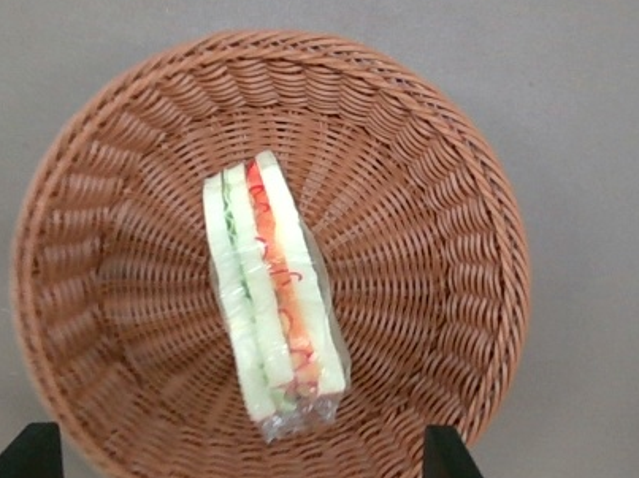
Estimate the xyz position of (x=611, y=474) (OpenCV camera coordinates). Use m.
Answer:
(0.198, 0.160, 0.426)

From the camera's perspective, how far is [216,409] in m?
0.397

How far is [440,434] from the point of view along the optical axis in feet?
0.453

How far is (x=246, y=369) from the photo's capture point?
0.940 feet

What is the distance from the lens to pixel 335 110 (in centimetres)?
37.0

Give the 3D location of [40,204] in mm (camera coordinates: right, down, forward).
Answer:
(-155, -19, 334)

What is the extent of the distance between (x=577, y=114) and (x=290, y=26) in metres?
0.188

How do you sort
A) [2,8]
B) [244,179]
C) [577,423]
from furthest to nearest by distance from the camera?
[577,423]
[2,8]
[244,179]

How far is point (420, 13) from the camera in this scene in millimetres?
381

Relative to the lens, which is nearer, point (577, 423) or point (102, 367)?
point (102, 367)

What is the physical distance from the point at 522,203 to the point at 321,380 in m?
0.192

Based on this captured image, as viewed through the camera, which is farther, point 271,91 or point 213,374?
point 213,374

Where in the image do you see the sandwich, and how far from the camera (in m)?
(270,293), 0.302 m

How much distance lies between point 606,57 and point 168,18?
273mm

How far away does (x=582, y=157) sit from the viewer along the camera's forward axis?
0.396 m

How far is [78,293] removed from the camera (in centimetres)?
37.2

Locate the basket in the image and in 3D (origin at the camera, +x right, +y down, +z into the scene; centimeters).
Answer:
(416, 198), at (5.9, -2.5, 38.3)

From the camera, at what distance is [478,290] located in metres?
0.367

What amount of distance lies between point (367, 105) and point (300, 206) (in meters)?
0.073
